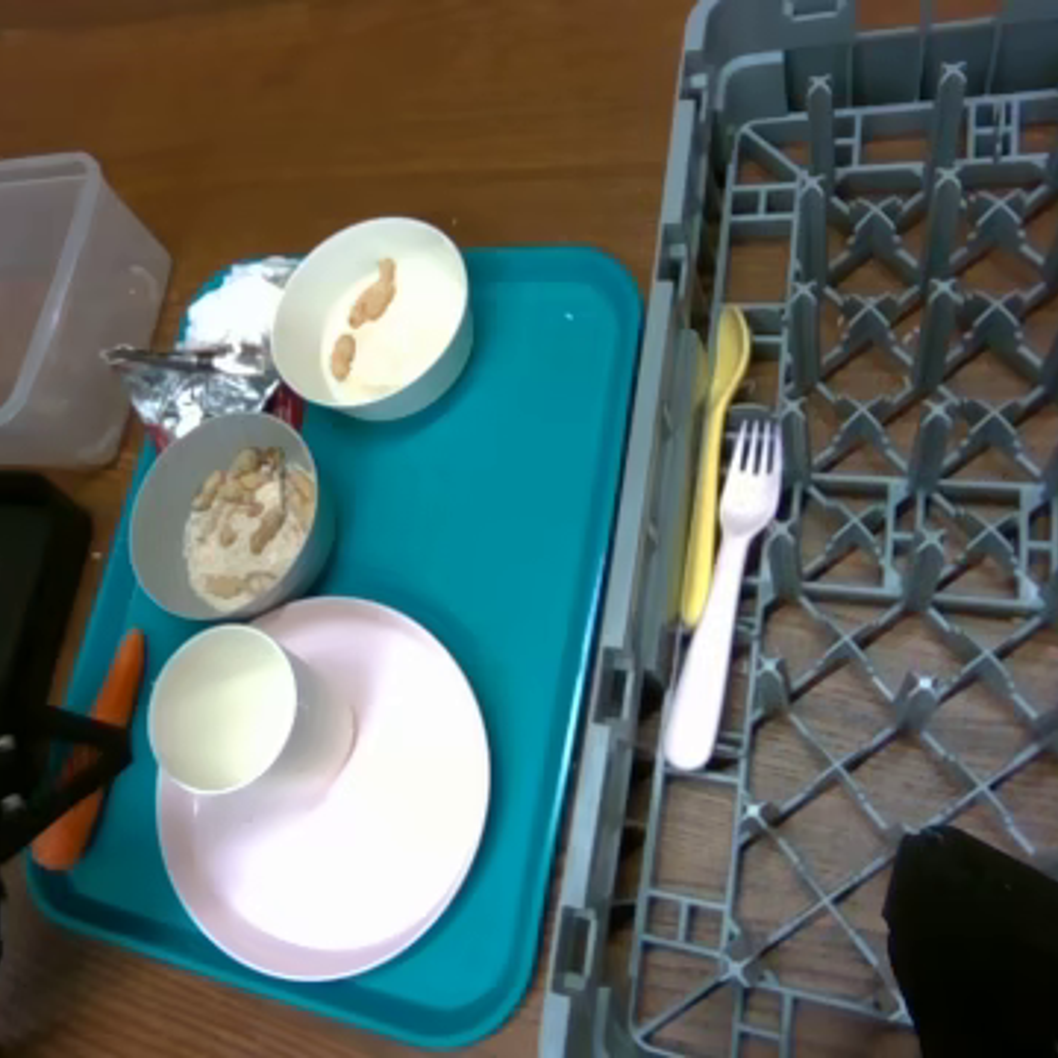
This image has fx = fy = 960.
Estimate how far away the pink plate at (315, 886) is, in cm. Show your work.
True size: about 18.3 cm
Opposite edges: (232, 956), (431, 637)
Size in pixels = sqrt((431 - 232)^2 + (956 - 637)^2) = 376 px
Depth = focal length * true size / size in pixels = 960 * 18.3 / 376 = 46.7 cm
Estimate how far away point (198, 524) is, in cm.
56.6
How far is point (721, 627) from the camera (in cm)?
40.6
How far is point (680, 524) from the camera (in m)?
0.425
